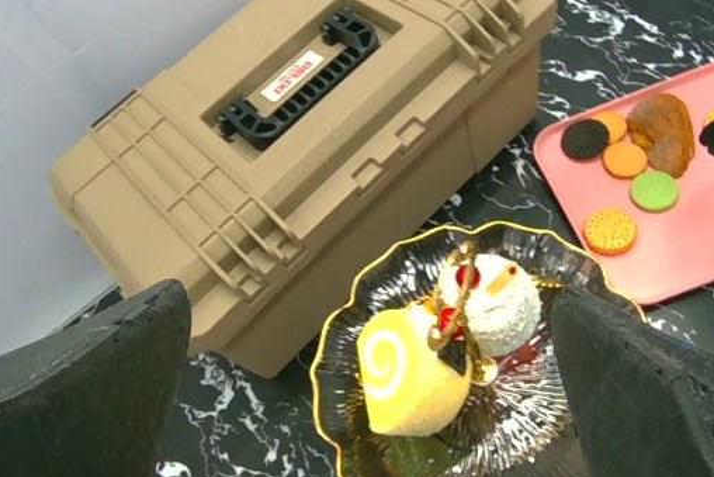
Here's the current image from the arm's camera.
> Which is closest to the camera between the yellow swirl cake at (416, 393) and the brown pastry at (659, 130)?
Should be the yellow swirl cake.
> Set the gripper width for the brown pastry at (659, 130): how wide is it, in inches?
2.0 inches wide.
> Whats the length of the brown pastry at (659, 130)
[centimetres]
Approximately 8.5 centimetres.
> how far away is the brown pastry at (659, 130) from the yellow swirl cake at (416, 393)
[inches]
They're about 18.0 inches apart.
